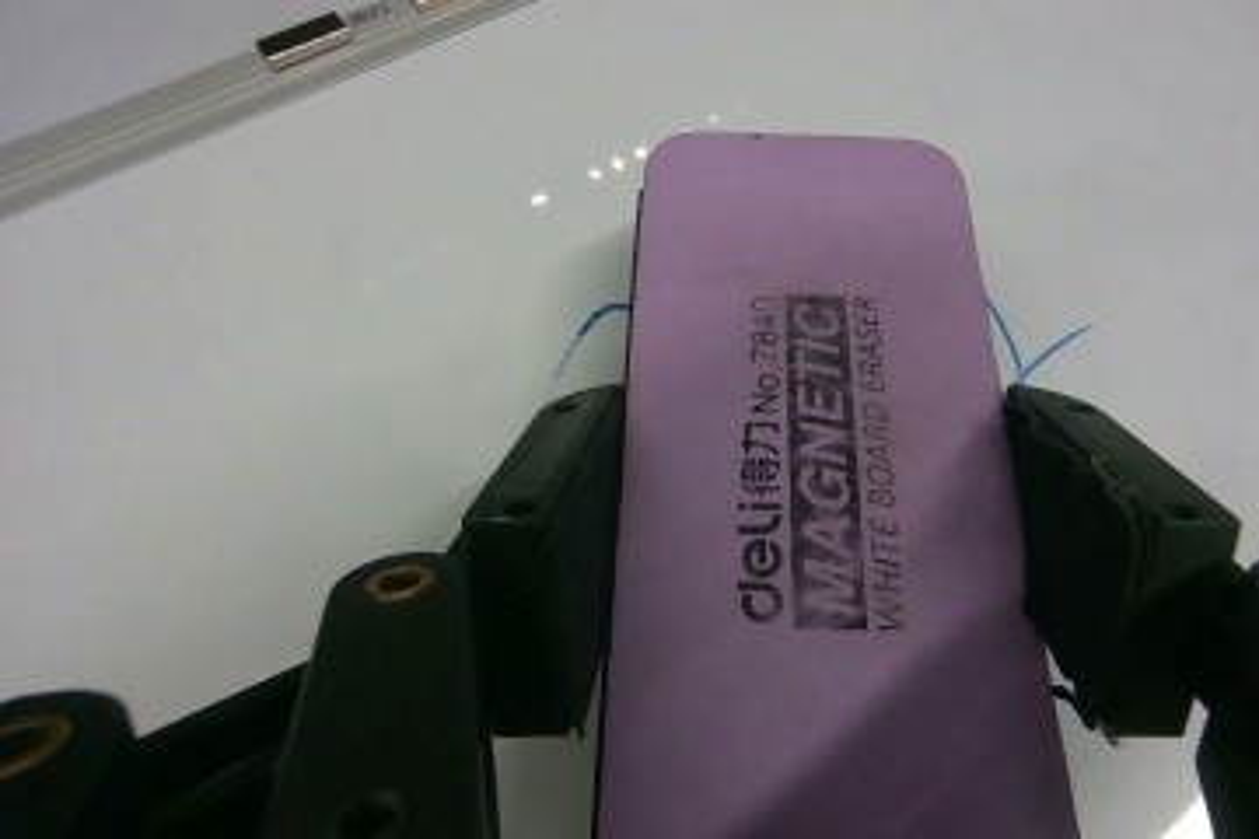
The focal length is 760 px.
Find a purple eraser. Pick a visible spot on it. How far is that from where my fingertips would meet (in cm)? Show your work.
Where the fingertips would meet: at (806, 470), depth ≈ 11.4 cm
Purple eraser: at (830, 707), depth ≈ 7.7 cm
Ahead = object depth - fingertip depth = 7.7 - 11.4 = -3.7 cm
Right of the fingertips ≈ -0.1 cm
Down from the fingertips ≈ 2.2 cm
Total distance = √(ahead² + right² + down²) = √((-3.7)² + (-0.1)² + 2.2²) = 4.3 cm
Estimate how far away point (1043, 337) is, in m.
0.141
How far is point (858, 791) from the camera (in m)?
0.073
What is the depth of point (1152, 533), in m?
0.065
